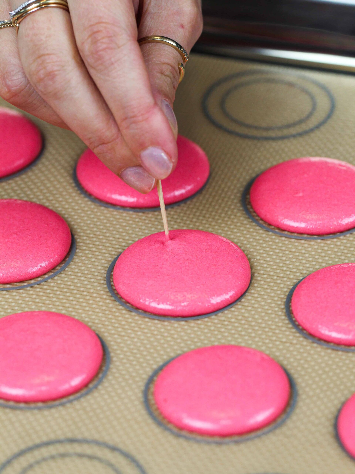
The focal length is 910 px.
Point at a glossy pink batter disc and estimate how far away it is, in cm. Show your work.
Pixel: (182, 273)
Edge pixels: (113, 276), (249, 270)
Apparent size = √((249 − 113)² + (276 − 270)²) = 136 px
Actual size ≈ 4.2 cm
Depth = focal length × actual size / apparent size = 910 × 4.2 / 136 = 28.1 cm
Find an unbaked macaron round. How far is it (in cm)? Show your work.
Pixel: (222, 390)
Edge pixels: (153, 392), (289, 388)
Apparent size = √((289 − 153)² + (392 − 388)²) = 136 px
Actual size ≈ 3.6 cm
Depth = focal length × actual size / apparent size = 910 × 3.6 / 136 = 24.1 cm
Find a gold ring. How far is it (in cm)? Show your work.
Pixel: (173, 45)
Edge pixels: (145, 36), (185, 63)
Apparent size = √((185 − 145)² + (63 − 36)²) = 48 px
Actual size ≈ 1.5 cm
Depth = focal length × actual size / apparent size = 910 × 1.5 / 48 = 28.4 cm
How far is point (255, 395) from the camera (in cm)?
24.3
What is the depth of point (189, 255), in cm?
28.3
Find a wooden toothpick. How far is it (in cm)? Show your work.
Pixel: (163, 208)
Edge pixels: (158, 179), (167, 240)
Apparent size = √((167 − 158)² + (240 − 179)²) = 62 px
Actual size ≈ 1.9 cm
Depth = focal length × actual size / apparent size = 910 × 1.9 / 62 = 27.9 cm
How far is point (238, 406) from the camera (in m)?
0.24
